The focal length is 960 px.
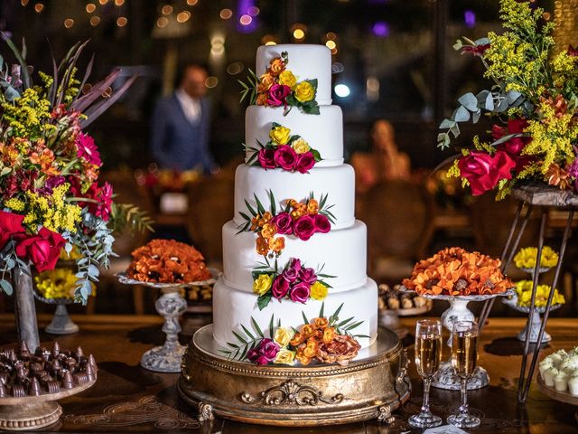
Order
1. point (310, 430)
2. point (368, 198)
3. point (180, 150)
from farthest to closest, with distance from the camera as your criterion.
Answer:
point (180, 150)
point (368, 198)
point (310, 430)

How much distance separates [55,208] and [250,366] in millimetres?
836

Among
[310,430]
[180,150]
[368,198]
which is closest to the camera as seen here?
[310,430]

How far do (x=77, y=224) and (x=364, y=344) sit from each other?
3.64ft

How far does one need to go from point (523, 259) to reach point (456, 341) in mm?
1219

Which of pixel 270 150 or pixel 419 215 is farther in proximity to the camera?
pixel 419 215

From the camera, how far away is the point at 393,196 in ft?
19.2

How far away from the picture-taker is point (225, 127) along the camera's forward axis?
9547mm

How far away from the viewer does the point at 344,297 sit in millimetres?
3107

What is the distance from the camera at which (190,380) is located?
314 centimetres

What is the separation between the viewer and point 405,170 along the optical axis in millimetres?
8203

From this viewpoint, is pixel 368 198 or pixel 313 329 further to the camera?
pixel 368 198

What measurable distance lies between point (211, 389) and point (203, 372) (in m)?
0.06

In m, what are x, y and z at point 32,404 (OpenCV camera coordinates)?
(-0.77, 0.56, 2.88)

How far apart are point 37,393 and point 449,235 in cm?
567

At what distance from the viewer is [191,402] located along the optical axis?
10.1 feet

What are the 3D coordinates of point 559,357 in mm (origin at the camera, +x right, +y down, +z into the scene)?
(836, 434, 2961)

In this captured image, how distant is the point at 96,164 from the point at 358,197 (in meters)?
3.44

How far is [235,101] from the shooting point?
32.4 ft

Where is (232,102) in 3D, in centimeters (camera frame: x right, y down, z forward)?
(-58, -118, 989)

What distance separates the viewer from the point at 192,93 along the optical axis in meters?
8.62

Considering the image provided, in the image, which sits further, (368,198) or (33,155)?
(368,198)

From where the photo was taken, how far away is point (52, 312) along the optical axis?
14.7ft
